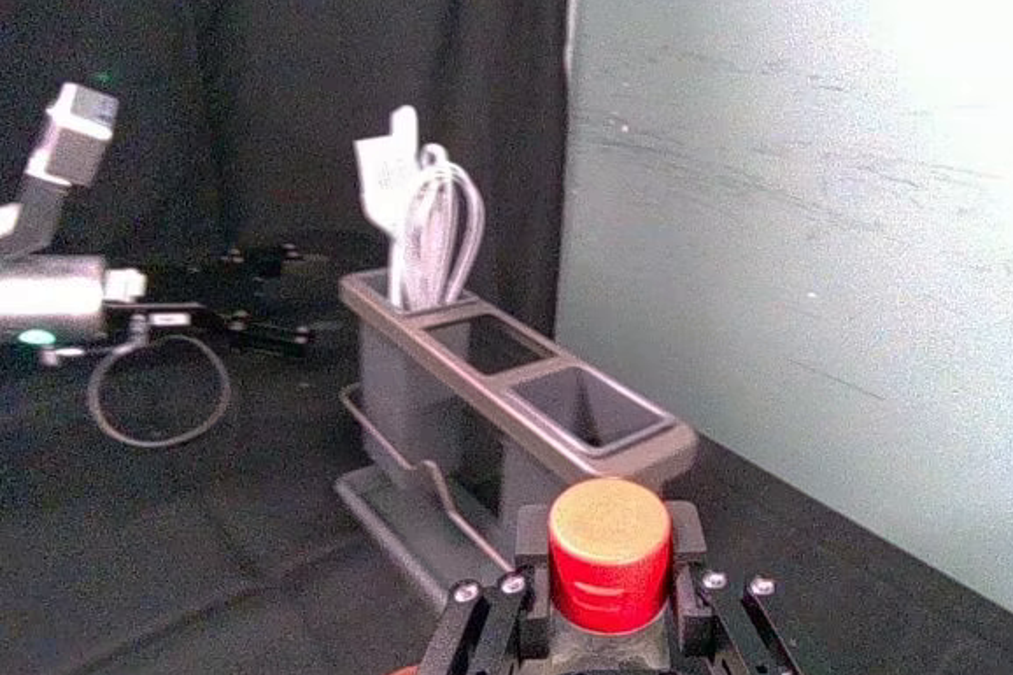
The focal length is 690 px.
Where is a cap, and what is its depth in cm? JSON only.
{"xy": [609, 526], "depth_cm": 14.0}
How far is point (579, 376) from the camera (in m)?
0.340
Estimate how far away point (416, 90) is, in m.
0.967
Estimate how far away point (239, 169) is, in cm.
88.4
